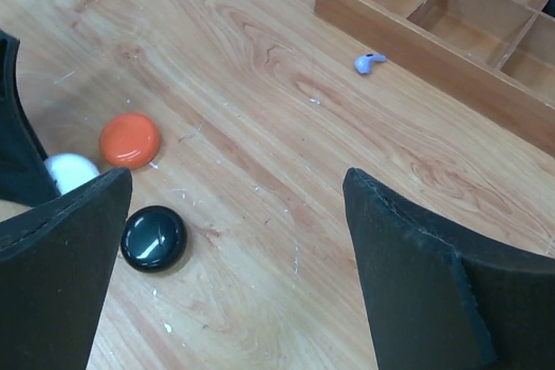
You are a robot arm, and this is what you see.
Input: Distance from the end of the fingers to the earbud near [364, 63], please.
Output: 26.5 cm
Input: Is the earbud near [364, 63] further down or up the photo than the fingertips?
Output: Up
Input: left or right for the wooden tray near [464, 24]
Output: Right
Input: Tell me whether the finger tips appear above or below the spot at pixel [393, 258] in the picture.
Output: Above
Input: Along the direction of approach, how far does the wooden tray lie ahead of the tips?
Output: 26.0 cm
